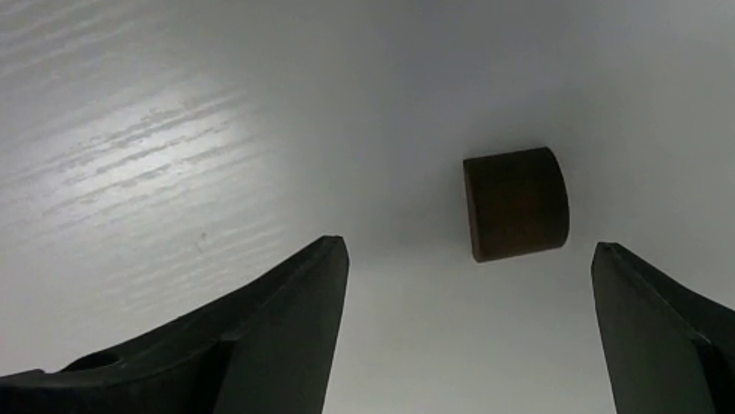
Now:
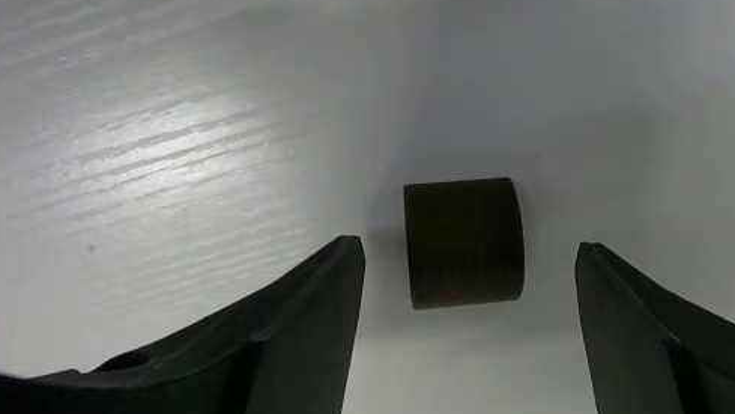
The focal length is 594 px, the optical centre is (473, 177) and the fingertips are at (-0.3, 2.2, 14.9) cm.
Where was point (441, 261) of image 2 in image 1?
[503, 218]
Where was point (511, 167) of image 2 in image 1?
[542, 133]
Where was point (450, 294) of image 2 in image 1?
[509, 245]
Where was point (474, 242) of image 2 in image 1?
[528, 201]
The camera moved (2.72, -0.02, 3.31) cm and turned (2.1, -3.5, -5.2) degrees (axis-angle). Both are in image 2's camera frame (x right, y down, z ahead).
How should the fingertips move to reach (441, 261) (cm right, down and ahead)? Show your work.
Same point in image 1: (503, 218)
Lens distortion: small
Corrected for the turn = (503, 218) rotated by (-2.1, 3.5, 5.2) degrees = (535, 244)
Shift in x = 535 - 441 = 94 px
Pixels from centre = 535 - 473 = 62 px
Depth = (focal length · move right - pixels from centre · move ahead) / shift = (594 · 2.72 - 62 · 3.31) / 94 = (1615.68 - 205.22) / 94 = 1410.46 / 94 = 15.0 cm
Right of the camera = (x - centre x) · depth / focal length = (441 - 473) · 15.0 / 594 = -0.8 cm
Down from the camera = (y - centre y) · depth / focal length = (261 - 177) · 15.0 / 594 = 2.1 cm
Offset = (right, down, depth) - fingertips = (-0.8, 2.1, 15.0) - (-0.3, 2.2, 14.9) = (-0.5, -0.1, 0.1) cm
Between the fingers? yes
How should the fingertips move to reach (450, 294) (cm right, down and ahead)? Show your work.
Same point in image 1: (509, 245)
Lens distortion: small
Corrected for the turn = (509, 245) rotated by (-2.1, 3.5, 5.2) degrees = (538, 272)
Shift in x = 538 - 450 = 88 px
Pixels from centre = 538 - 473 = 65 px
Depth = (focal length · move right - pixels from centre · move ahead) / shift = (594 · 2.72 - 65 · 3.31) / 88 = (1615.68 - 215.15) / 88 = 1400.53 / 88 = 15.9 cm
Right of the camera = (x - centre x) · depth / focal length = (450 - 473) · 15.9 / 594 = -0.6 cm
Down from the camera = (y - centre y) · depth / focal length = (294 - 177) · 15.9 / 594 = 3.1 cm
Offset = (right, down, depth) - fingertips = (-0.6, 3.1, 15.9) - (-0.3, 2.2, 14.9) = (-0.3, 0.9, 1.0) cm
Between the fingers? maybe
